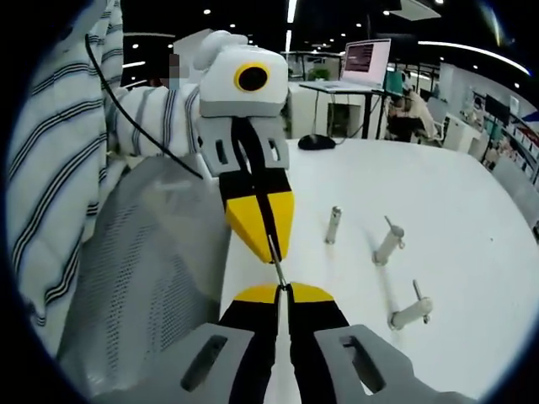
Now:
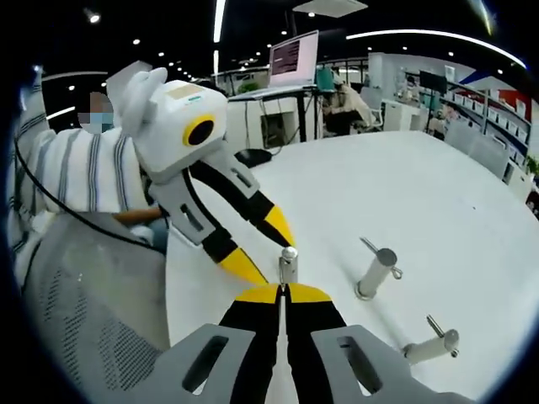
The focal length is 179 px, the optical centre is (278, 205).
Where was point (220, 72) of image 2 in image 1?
[291, 51]
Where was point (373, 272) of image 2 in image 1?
[387, 242]
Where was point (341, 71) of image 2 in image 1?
[412, 74]
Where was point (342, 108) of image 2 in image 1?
[407, 113]
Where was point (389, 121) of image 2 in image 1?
[450, 138]
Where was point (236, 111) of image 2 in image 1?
[306, 95]
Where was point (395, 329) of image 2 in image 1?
[392, 296]
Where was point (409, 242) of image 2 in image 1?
[424, 241]
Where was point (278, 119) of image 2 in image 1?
[345, 110]
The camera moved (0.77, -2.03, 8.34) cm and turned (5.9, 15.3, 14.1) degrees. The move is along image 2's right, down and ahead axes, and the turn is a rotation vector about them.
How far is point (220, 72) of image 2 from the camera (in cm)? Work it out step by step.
Same point in image 1: (291, 51)
Lens distortion: too large to triangulate
Depth ≈ 387.1 cm
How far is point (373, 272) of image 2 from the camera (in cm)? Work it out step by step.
Same point in image 1: (387, 242)
Lens distortion: too large to triangulate
Depth ≈ 13.0 cm
